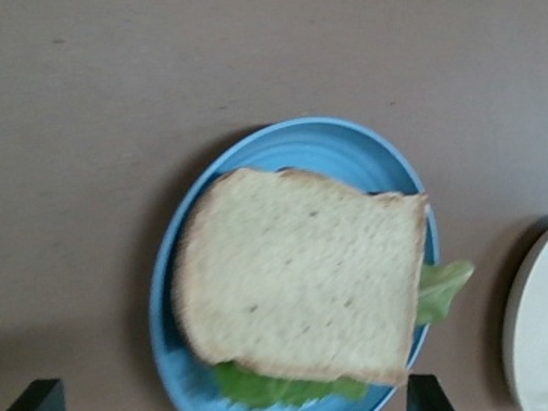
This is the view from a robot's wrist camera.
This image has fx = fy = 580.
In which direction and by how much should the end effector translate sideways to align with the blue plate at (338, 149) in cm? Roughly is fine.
right 5
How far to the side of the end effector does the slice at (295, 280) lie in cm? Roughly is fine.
right 2
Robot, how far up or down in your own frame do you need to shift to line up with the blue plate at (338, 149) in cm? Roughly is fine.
up 6
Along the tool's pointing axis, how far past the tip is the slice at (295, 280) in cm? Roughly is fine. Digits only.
16
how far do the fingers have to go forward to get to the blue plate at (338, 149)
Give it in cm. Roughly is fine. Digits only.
20
